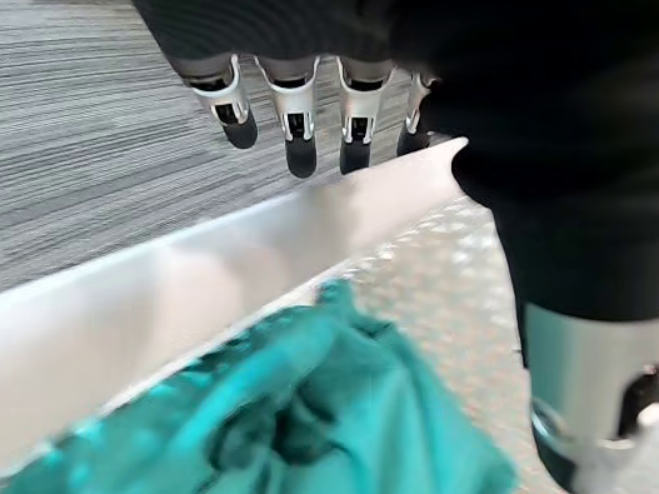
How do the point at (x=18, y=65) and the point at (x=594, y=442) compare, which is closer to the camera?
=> point at (x=594, y=442)
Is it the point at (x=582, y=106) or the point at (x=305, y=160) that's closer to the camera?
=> point at (x=582, y=106)
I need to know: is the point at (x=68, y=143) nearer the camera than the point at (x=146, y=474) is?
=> No
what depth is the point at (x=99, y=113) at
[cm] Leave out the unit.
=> 55.2
